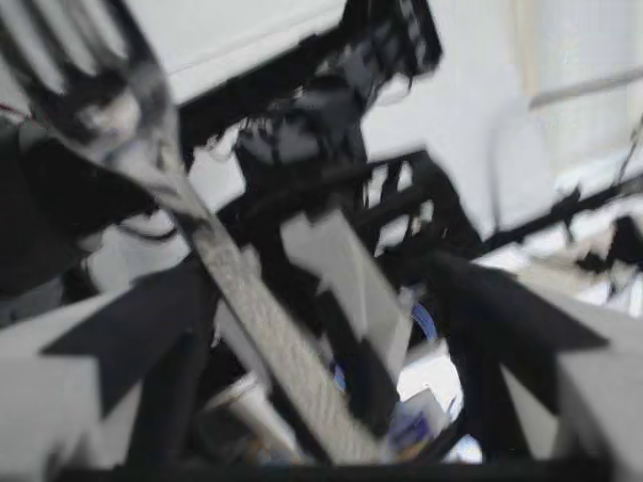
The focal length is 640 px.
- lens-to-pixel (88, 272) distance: 68 centimetres
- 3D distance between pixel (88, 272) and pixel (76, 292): 3 centimetres
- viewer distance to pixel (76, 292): 65 centimetres
